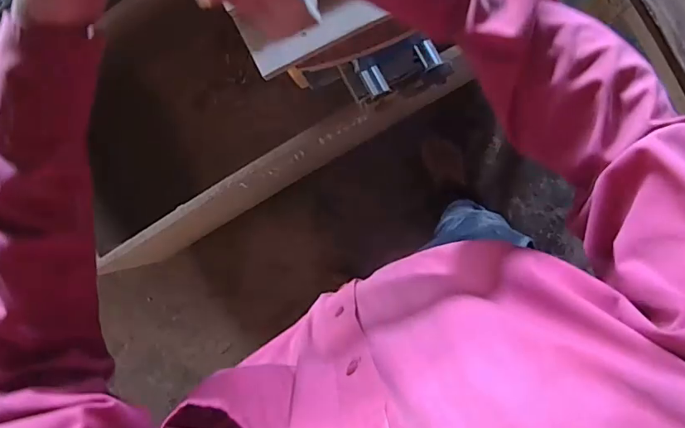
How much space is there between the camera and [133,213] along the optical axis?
1.621m

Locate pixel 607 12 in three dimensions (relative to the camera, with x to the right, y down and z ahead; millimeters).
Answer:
(547, -412, 892)

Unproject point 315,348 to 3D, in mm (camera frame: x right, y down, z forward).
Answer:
(-22, 110, 408)

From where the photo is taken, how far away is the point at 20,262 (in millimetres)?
263

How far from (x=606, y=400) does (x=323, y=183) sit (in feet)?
4.318

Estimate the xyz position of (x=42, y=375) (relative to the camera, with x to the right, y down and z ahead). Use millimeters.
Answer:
(-198, 108, 284)

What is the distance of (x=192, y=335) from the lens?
1.625 m

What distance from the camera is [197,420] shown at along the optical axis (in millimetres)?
306

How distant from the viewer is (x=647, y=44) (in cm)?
80.1

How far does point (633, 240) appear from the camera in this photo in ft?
0.889

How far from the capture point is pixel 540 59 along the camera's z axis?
1.026 ft

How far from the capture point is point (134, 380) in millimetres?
1652

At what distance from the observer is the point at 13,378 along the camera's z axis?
0.265m
